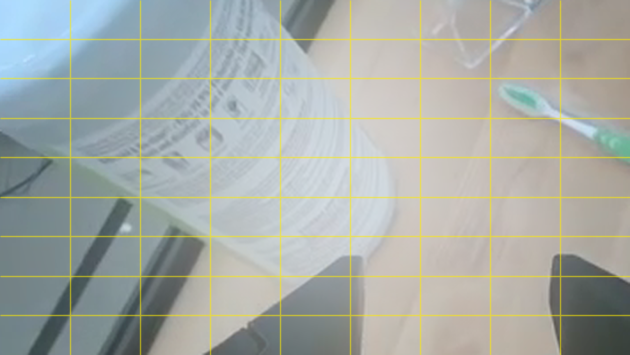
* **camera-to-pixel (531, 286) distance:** 29.0 cm
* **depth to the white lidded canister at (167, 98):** 20.7 cm
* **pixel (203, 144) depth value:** 22.7 cm
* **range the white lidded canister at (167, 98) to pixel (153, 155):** 2.6 cm
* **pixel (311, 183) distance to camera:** 27.6 cm
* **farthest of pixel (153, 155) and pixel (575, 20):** pixel (575, 20)
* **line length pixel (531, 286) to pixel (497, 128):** 10.1 cm
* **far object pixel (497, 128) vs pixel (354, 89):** pixel (354, 89)
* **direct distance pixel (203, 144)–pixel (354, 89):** 20.1 cm
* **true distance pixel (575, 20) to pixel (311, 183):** 20.9 cm
